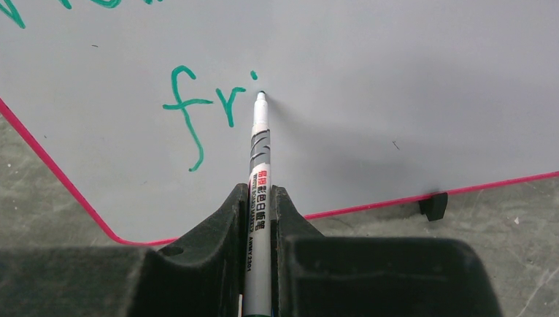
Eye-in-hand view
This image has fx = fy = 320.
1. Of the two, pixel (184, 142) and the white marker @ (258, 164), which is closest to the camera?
The white marker @ (258, 164) is closer.
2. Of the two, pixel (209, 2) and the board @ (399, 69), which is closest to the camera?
Pixel (209, 2) is closer.
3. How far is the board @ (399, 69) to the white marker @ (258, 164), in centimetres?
Close to 10.9cm.
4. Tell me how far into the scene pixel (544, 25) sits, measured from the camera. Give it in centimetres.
That's 17.9cm.
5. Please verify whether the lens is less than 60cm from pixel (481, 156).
Yes
